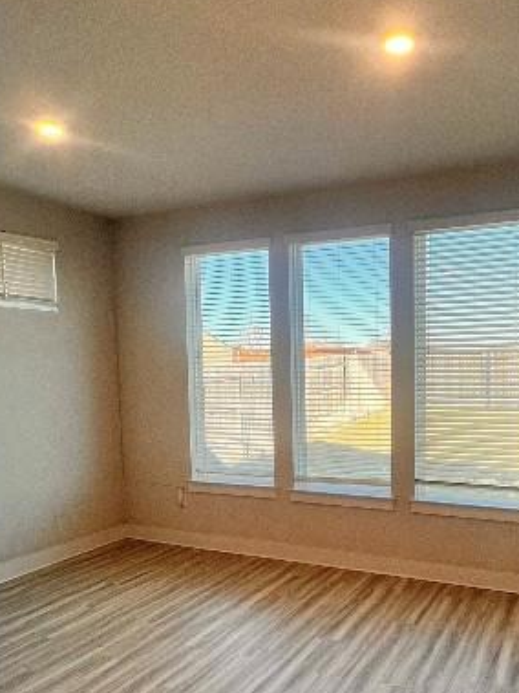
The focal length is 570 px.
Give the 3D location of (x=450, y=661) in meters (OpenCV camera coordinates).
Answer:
(1.02, 1.68, 2.71)

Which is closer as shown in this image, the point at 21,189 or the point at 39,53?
the point at 39,53

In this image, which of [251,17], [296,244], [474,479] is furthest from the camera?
[296,244]

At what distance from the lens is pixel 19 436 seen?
15.6ft

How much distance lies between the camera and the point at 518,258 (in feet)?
12.1

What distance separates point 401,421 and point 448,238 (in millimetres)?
1355

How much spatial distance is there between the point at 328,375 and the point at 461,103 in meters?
2.16

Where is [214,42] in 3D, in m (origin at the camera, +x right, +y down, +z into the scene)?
(-0.15, -1.25, 2.64)

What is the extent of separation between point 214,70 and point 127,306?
9.89 ft

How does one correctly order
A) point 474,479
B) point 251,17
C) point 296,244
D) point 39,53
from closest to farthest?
point 251,17, point 39,53, point 474,479, point 296,244

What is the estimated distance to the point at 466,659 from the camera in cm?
272

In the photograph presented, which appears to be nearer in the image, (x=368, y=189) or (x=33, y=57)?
(x=33, y=57)

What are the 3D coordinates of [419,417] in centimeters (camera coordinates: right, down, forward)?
(120, 54, 400)

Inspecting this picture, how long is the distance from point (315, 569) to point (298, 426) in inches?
45.0

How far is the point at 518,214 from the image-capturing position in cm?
368

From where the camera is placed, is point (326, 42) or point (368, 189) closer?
point (326, 42)

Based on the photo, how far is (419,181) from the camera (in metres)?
4.11

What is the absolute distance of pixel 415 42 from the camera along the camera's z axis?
8.17ft

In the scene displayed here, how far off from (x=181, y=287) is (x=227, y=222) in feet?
2.33

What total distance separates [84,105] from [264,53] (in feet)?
3.75

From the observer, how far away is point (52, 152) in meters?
4.09

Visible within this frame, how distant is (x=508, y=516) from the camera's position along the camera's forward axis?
3.57m

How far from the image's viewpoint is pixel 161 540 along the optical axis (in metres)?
5.33
